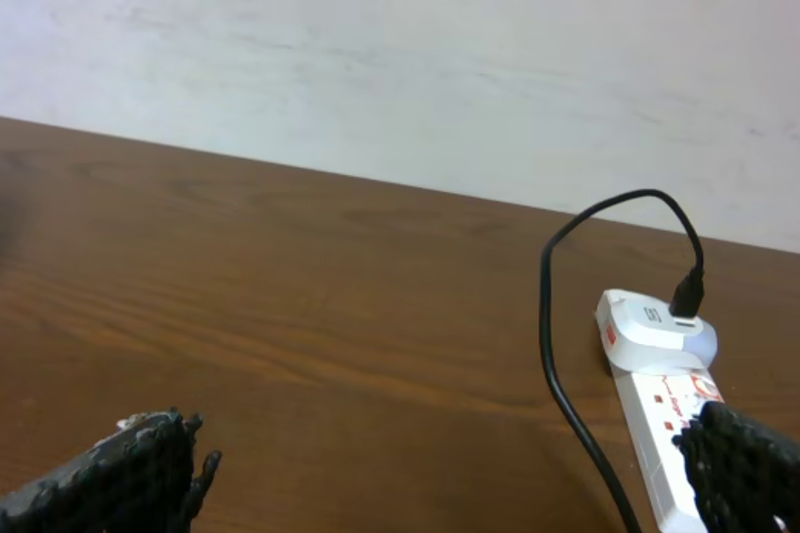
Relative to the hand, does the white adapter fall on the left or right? right
